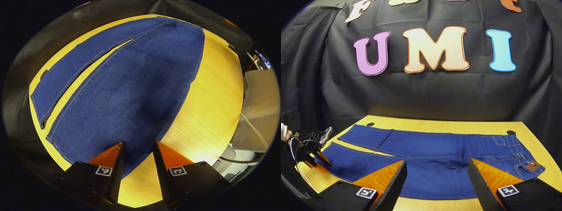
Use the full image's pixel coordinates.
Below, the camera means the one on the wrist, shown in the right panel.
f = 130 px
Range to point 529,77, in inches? ~19.4 inches
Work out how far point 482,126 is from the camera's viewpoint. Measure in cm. ~61.7 centimeters
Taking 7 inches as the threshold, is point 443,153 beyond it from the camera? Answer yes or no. yes
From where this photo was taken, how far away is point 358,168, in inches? ~14.3 inches
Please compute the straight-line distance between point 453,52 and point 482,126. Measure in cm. ~49.1 centimeters
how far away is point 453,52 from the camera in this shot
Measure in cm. ~56.2 centimeters
